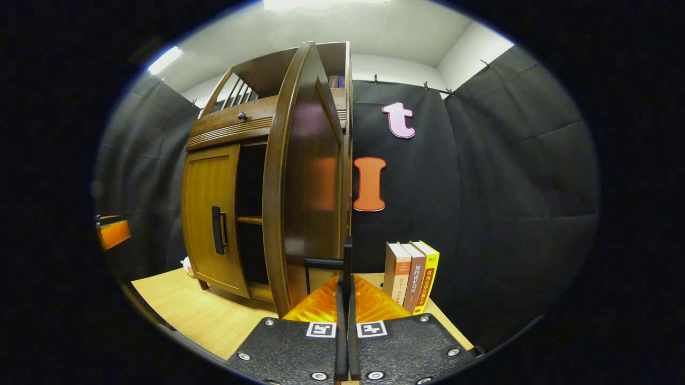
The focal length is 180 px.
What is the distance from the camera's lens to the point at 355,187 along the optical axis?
92.1cm

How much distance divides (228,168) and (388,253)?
0.604 metres

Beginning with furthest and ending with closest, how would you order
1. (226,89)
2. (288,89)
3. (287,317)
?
1. (226,89)
2. (288,89)
3. (287,317)

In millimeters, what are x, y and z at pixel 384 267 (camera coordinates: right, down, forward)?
(234, 463, 889)

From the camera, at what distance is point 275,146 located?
12.3 centimetres

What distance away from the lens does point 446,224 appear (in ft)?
2.833

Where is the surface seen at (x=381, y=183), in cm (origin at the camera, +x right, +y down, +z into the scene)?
(20.7, -8.0, 91.5)

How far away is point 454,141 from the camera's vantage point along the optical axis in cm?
88.3

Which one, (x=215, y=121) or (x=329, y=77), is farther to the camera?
(x=329, y=77)

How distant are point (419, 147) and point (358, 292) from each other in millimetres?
994

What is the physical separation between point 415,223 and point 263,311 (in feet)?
2.885

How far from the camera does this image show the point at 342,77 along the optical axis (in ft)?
2.040

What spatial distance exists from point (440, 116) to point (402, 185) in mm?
633

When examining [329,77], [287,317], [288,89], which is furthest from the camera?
[329,77]

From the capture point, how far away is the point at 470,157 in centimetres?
78.3

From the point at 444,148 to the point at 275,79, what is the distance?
111.7 centimetres

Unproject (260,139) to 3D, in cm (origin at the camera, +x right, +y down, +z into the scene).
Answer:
(-22.3, -17.4, 40.1)

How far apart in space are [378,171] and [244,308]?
0.974m

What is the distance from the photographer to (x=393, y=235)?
896mm

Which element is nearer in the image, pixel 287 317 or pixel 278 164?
pixel 287 317

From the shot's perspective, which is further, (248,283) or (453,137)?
(453,137)

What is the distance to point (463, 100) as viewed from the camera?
0.753m

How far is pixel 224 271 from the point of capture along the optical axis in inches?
15.83
